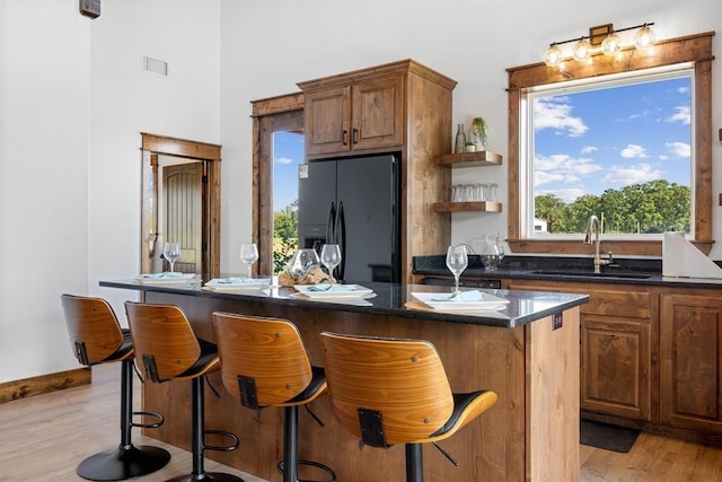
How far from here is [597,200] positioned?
4.04 meters

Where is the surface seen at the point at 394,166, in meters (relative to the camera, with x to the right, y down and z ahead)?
(0.24, -0.54, 4.04)

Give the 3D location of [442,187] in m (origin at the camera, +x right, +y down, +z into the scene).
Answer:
(0.65, -0.42, 4.45)

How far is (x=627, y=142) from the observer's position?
12.8ft

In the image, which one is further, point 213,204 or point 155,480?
point 213,204

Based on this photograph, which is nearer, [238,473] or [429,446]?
[429,446]

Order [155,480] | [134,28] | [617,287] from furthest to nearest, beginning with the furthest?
[134,28], [617,287], [155,480]

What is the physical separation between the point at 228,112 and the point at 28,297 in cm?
284

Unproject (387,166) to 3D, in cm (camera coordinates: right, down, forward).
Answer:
(19, -54, 404)

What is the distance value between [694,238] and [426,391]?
281 cm

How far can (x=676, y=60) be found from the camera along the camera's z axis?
3.58 metres

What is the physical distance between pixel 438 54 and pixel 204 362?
3262 mm

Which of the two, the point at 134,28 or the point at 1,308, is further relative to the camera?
the point at 134,28

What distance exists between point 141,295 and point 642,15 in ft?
11.9

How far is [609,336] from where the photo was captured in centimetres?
327

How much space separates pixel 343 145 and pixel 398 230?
0.85 meters

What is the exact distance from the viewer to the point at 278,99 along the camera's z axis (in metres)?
5.59

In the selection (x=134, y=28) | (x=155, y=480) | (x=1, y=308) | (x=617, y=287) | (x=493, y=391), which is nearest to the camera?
(x=493, y=391)

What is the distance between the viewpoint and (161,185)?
6043mm

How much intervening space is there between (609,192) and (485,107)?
112 cm

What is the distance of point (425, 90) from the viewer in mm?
4191

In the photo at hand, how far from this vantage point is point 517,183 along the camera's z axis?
4.23 meters

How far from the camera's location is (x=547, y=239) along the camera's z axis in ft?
13.5
